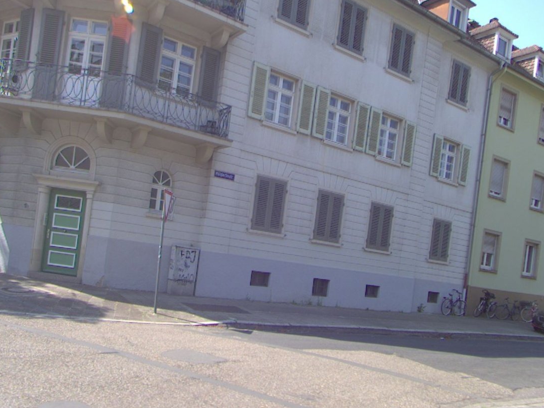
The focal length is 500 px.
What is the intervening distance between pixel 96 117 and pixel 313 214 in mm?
7704

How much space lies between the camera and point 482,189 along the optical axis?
904 inches

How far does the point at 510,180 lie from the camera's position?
79.3ft

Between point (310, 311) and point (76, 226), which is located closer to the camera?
point (76, 226)

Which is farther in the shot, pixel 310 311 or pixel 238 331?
pixel 310 311

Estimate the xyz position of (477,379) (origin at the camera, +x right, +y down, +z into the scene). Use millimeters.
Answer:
(3617, 2970, 8595)

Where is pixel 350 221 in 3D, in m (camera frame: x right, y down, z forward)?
(2.83, 0.63, 18.11)

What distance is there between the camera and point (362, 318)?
1562cm

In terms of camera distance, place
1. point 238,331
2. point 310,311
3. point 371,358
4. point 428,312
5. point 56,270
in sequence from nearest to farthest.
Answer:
point 371,358 → point 238,331 → point 56,270 → point 310,311 → point 428,312

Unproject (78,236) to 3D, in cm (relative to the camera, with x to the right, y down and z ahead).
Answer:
(-542, 88, 1369)

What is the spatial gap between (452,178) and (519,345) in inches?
348

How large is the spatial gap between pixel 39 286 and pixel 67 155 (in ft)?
15.9

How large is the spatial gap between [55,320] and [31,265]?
194 inches

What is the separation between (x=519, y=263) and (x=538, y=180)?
426cm

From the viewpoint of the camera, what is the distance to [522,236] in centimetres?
2475

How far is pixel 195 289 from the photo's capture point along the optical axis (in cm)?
1459

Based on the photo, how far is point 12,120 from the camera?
538 inches

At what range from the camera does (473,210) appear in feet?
73.8

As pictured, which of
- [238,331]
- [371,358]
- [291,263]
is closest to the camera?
[371,358]

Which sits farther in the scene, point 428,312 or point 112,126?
point 428,312

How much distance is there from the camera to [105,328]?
8.78 m

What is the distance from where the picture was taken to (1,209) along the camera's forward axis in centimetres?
1386

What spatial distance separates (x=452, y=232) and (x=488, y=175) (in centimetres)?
348
